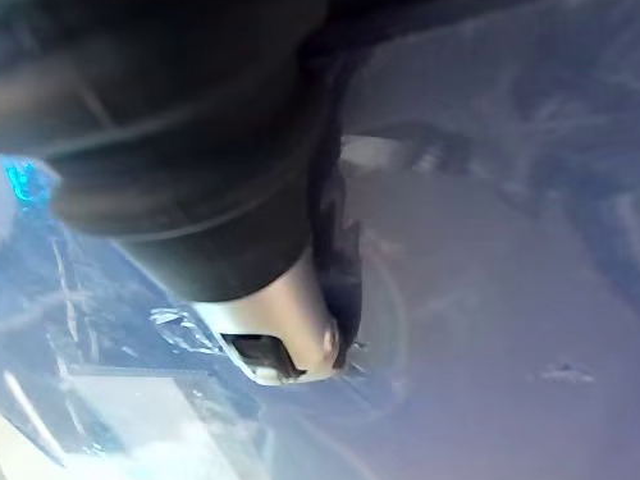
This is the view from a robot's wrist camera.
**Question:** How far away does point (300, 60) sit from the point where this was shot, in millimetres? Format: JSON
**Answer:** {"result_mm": 71}

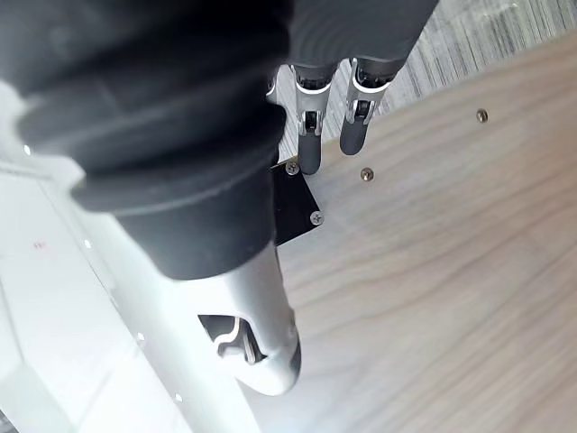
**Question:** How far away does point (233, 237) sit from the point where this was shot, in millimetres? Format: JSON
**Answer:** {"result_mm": 60}

